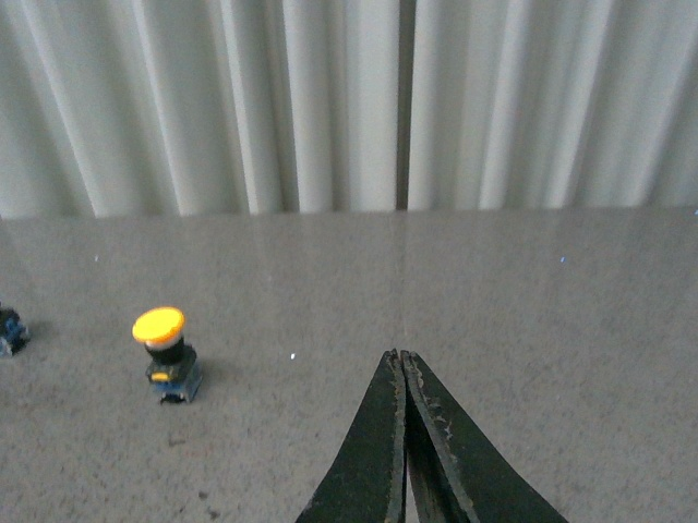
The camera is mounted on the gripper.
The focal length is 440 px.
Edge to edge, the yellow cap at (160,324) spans 4 cm.
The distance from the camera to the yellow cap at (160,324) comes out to 34 cm.
